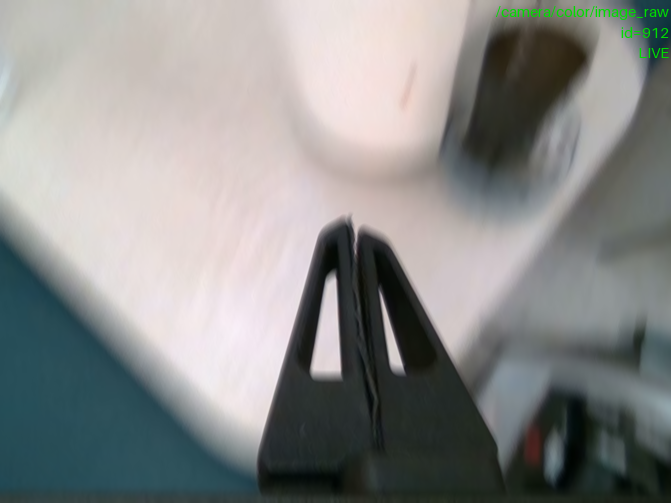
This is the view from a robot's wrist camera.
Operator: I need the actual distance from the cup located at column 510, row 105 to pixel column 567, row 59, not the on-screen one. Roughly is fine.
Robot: 2in
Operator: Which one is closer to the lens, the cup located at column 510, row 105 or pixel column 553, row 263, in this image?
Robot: The cup located at column 510, row 105
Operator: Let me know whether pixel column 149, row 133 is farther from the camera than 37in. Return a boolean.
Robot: False
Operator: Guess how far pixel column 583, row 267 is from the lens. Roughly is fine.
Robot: 46in
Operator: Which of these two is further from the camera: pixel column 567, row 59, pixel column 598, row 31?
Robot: Pixel column 598, row 31
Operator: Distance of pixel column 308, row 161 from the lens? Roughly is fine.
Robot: 20in
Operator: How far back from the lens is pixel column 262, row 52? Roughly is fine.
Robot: 23in
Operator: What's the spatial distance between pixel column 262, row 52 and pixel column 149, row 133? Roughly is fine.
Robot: 7in
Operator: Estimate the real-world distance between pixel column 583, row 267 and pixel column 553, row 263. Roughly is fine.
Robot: 3in
